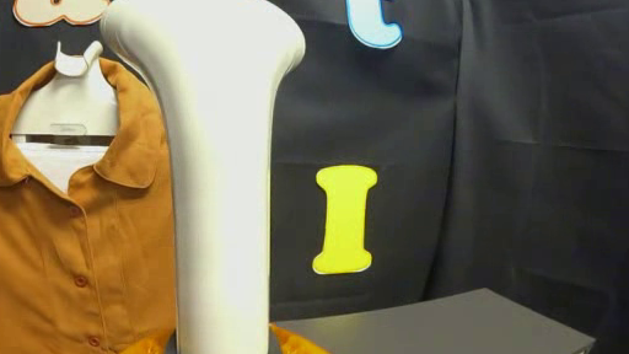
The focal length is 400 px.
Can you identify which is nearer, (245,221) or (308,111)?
(245,221)

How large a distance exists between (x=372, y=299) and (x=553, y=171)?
61.7 cm

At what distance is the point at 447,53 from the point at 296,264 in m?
0.779

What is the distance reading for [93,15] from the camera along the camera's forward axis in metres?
0.724

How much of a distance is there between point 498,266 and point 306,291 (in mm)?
539

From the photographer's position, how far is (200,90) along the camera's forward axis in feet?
0.370

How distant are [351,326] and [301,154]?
0.479m

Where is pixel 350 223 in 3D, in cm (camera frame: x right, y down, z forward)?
(9.3, 13.1, 100.2)

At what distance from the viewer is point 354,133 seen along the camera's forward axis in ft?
3.253

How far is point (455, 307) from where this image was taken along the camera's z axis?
0.664m

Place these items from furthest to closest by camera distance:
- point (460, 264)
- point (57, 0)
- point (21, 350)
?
point (460, 264)
point (57, 0)
point (21, 350)

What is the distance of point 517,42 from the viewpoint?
3.174ft

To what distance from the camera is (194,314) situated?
106 millimetres

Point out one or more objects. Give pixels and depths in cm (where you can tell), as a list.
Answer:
- table (451, 349): 52.6 cm
- steamer (218, 214): 11.0 cm
- shirt (47, 251): 38.6 cm
- white hanger (66, 102)

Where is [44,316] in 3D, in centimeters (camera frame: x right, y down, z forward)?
(-31.4, 20.4, 38.1)

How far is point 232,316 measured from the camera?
10.7 cm

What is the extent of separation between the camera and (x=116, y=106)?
0.433m

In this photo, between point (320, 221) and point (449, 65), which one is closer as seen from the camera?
point (320, 221)
